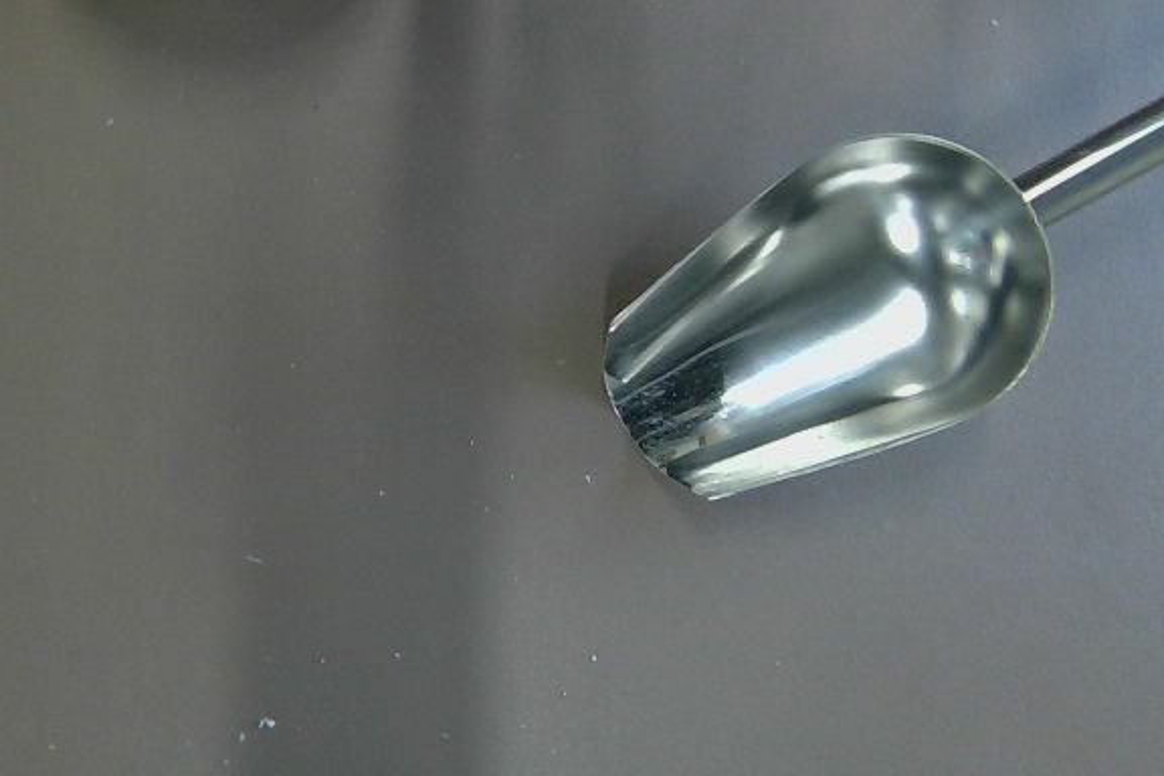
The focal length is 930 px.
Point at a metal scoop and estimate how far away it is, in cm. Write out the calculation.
Pixel: (839, 312)
Endpoints: (860, 141), (954, 422)
Size in the image = sqrt((954 - 860)**2 + (422 - 141)**2) = 296 px
Real size ~ 9.8 cm
Depth = focal length * real size / size in the image = 930 * 9.8 / 296 = 30.8 cm
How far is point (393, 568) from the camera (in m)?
0.337
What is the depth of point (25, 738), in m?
0.336
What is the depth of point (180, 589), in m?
0.339
